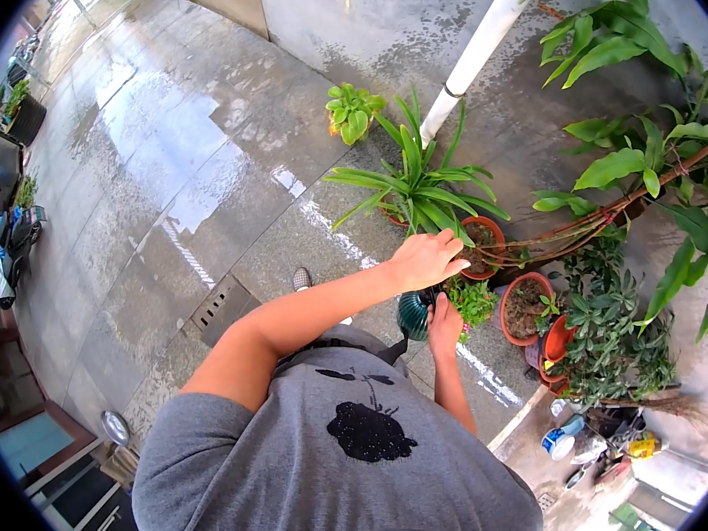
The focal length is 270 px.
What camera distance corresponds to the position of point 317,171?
1.422m

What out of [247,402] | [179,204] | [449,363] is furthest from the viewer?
[179,204]

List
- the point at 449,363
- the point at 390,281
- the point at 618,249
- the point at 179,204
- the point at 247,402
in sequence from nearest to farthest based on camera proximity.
the point at 247,402 → the point at 390,281 → the point at 449,363 → the point at 618,249 → the point at 179,204

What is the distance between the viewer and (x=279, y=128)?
1413mm

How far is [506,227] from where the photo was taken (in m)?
1.274

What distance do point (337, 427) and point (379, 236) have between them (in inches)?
50.46

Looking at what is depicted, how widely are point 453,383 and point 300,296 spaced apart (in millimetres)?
310

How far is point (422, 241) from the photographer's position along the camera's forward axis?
40.9 cm

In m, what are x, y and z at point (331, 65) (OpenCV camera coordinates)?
(-0.142, -1.146, 1.254)

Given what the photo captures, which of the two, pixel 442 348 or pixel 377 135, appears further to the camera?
pixel 377 135

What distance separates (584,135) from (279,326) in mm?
904

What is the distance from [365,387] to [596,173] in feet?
2.069

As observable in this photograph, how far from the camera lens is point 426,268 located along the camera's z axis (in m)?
0.399

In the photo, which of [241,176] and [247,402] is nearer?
[247,402]

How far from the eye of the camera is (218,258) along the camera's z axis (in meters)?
1.389

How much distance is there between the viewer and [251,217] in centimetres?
140.3

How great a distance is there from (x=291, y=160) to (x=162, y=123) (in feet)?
3.662

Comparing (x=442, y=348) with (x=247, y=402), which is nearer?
(x=247, y=402)

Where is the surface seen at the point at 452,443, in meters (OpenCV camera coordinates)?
(0.106, 0.201, 0.242)

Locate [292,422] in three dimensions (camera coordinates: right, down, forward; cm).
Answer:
(-5.9, 14.8, 22.0)

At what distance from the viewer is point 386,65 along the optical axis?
3.210 ft

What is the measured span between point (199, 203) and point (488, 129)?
5.085ft

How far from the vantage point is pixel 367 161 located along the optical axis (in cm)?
143.0
